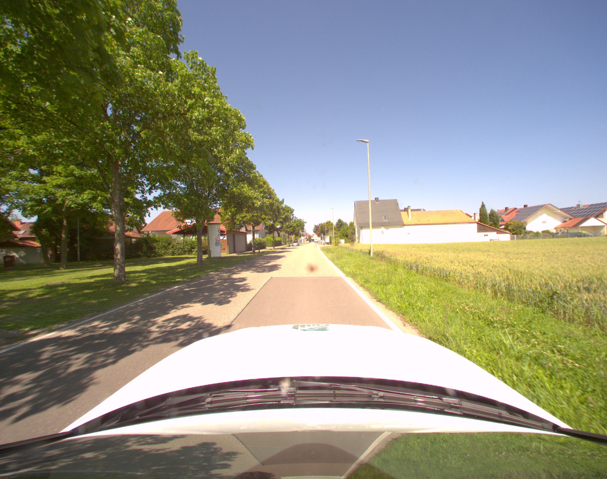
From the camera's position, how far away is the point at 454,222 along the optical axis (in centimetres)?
4636

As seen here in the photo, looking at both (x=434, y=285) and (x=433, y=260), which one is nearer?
(x=434, y=285)

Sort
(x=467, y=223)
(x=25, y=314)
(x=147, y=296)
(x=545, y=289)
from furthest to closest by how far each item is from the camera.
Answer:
1. (x=467, y=223)
2. (x=147, y=296)
3. (x=25, y=314)
4. (x=545, y=289)

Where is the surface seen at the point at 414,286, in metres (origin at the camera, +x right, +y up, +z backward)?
(3.04, -1.35, -6.48)

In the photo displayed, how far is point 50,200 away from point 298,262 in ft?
54.0

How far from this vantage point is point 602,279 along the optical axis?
4.22m

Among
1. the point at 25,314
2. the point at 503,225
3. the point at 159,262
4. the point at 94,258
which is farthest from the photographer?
the point at 503,225

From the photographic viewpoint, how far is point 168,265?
1569 centimetres

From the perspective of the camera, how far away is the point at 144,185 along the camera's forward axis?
1031cm

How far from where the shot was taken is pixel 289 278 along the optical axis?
8.86 m

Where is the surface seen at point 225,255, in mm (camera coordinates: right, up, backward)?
(-9302, -1987, -25768)

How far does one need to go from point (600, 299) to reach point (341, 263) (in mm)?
9582

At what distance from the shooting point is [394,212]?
48990 millimetres

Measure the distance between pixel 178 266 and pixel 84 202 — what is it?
6.14m

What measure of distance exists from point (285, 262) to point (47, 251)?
21.2 metres

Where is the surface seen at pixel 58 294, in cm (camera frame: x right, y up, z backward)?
(-792, -176, -723)

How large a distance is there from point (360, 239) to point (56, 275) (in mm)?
43514

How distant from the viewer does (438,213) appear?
48.3 m

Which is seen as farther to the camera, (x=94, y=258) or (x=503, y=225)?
(x=503, y=225)

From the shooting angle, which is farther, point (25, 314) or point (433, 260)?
point (433, 260)

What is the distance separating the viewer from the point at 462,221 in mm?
46279

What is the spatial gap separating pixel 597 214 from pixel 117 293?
3890 inches

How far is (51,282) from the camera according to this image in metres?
8.60
